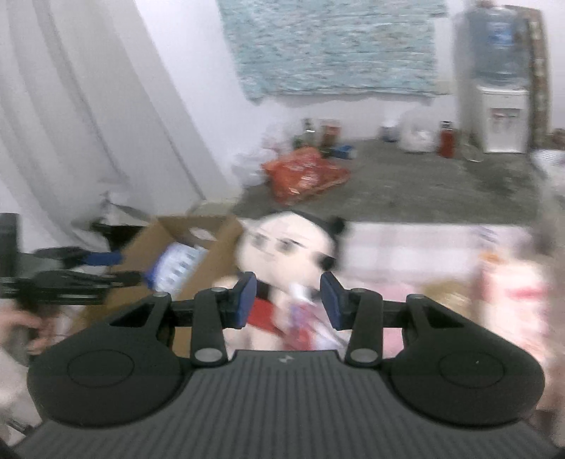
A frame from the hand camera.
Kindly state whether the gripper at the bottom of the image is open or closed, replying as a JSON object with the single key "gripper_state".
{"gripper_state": "open"}
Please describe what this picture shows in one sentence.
A black two-fingered gripper is held over a surface with a cartoon pattern, beside an open cardboard box, in a room with a concrete floor, a red plastic bag and a water dispenser in the background.
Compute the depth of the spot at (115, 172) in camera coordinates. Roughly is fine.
roughly 132 cm
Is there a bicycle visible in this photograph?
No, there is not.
